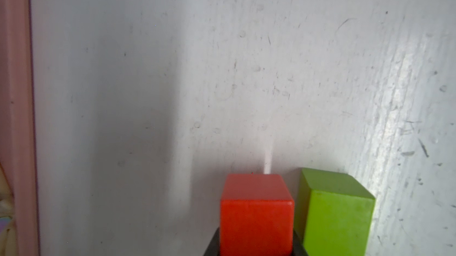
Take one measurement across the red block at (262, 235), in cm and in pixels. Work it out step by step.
Real size ~ 3.0 cm
Edge pixels: (219, 235), (292, 236)
Size in the image = sqrt((292 - 219)**2 + (236 - 235)**2) = 73 px
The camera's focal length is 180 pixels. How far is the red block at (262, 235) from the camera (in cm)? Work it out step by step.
Distance from the camera = focal length * real size / size in the image = 180 * 3.0 / 73 = 7.4 cm
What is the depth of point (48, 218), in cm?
14.0
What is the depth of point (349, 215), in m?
0.084
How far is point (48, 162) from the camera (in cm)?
13.4
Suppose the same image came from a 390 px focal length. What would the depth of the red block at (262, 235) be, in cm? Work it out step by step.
Distance from the camera = focal length * real size / size in the image = 390 * 3.0 / 73 = 16.0 cm
